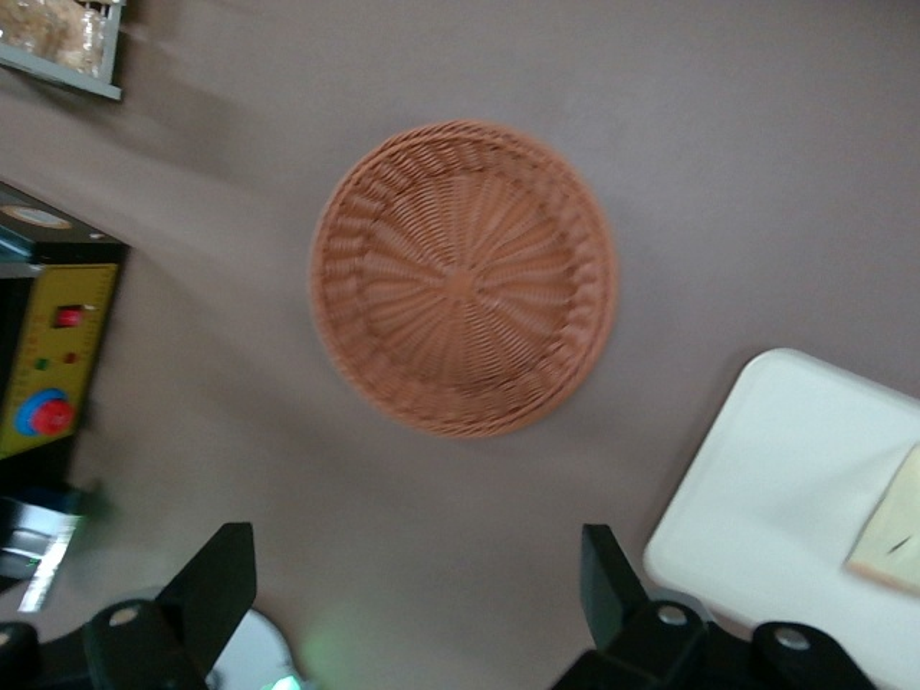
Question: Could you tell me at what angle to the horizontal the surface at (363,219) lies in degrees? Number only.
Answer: 52

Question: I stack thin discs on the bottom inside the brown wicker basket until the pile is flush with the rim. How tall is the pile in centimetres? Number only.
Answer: 4.5

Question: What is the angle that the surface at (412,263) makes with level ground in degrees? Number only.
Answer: 1

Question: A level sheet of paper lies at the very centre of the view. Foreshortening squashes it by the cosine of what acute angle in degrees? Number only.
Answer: 15

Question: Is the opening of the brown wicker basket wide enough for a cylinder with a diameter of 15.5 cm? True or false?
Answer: true

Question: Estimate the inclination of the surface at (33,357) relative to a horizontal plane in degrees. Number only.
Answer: 89

